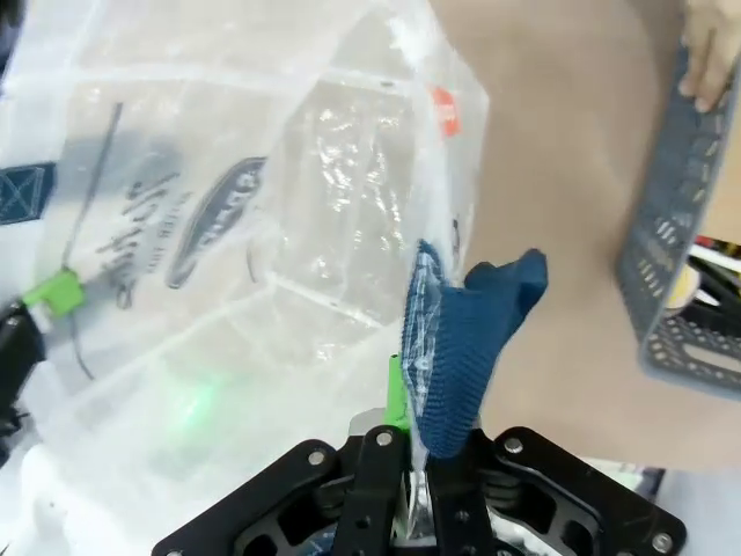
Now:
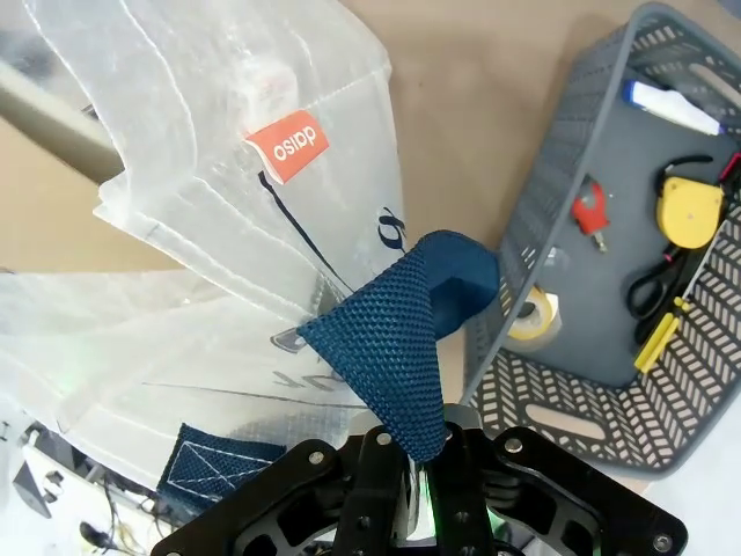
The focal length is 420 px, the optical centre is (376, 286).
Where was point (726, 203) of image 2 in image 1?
out of view
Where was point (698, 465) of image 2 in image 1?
out of view
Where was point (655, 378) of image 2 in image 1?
out of view
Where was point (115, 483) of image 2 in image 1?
hidden
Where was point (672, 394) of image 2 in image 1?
out of view
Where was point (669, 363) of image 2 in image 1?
out of view
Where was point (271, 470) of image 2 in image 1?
on the gripper
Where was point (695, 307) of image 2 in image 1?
out of view
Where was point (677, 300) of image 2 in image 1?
out of view
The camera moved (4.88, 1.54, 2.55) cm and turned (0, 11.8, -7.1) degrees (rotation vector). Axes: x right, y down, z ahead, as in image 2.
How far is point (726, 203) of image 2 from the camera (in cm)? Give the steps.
Same point in image 1: out of view, so can't triangulate
Depth ≈ 29.2 cm
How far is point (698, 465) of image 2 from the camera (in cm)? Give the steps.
Same point in image 1: out of view, so can't triangulate
Depth ≈ 40.6 cm
